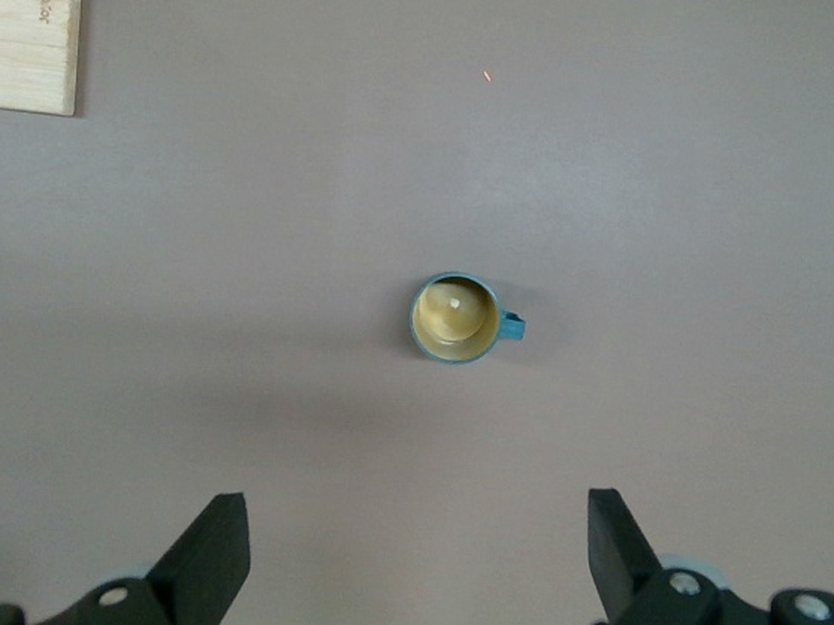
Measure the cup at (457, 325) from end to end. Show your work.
Actual size ≈ 9.1 cm
Edges: (428, 355), (492, 291)
Apparent size = √((492 − 428)² + (355 − 291)²) = 91 px
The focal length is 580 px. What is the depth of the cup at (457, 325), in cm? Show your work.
Depth = focal length × actual size ÷ apparent size = 580 × 9.1 ÷ 91 = 58.0 cm
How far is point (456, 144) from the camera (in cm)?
59.4
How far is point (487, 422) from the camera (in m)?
0.618
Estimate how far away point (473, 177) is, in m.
0.597
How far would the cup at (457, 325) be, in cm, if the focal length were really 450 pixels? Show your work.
Depth = focal length × actual size ÷ apparent size = 450 × 9.1 ÷ 91 = 45.0 cm
